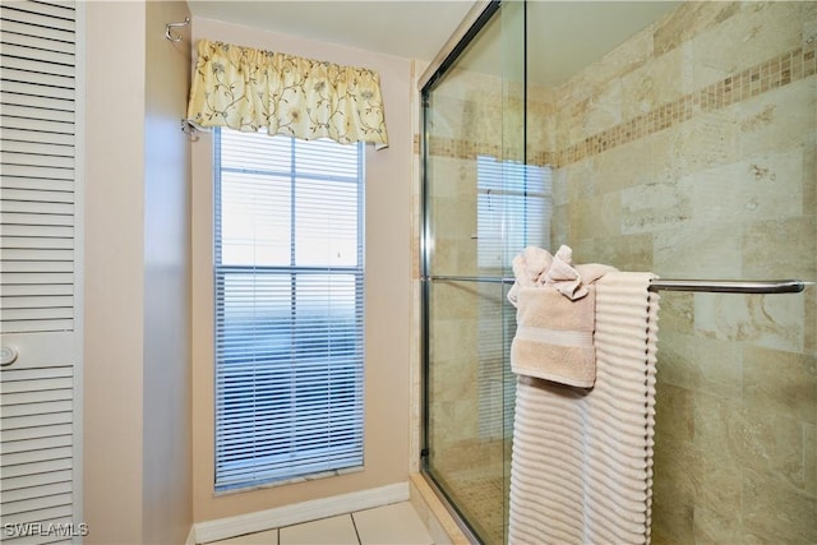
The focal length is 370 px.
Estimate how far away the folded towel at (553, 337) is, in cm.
91.3
